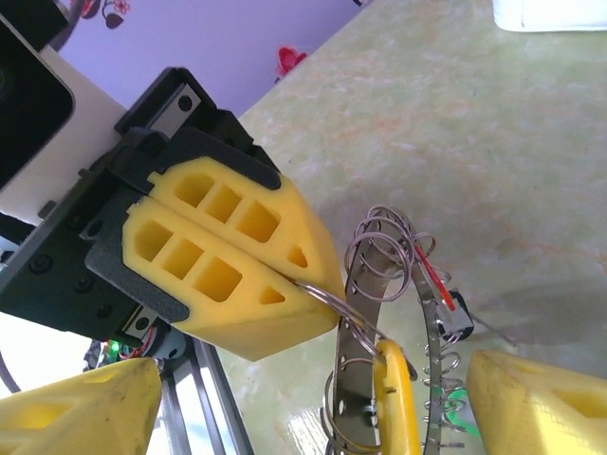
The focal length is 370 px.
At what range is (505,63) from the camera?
0.37 m

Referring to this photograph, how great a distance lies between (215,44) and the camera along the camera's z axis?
1.982 ft

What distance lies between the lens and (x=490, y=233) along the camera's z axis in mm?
279

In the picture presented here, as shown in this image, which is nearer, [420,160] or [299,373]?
[299,373]

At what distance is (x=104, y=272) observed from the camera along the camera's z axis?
0.10 metres

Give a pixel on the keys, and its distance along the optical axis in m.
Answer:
(391, 385), 0.090 m

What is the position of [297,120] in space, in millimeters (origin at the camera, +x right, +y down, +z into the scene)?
(-12, -145, 501)

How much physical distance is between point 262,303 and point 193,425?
284mm

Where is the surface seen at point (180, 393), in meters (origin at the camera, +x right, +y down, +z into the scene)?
(-0.117, 0.154, 0.341)

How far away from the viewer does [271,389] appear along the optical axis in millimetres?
297

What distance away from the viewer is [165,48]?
57.5cm

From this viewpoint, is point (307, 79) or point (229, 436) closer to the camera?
point (229, 436)

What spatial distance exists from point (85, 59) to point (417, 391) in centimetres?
60.9

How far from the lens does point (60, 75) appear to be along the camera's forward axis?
10.8 cm

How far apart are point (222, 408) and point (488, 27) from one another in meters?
0.48

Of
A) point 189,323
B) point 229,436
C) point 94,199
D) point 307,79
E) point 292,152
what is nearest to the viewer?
point 189,323

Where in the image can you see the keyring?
(452, 361)

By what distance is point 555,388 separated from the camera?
0.231ft

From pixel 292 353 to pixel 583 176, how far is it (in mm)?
260
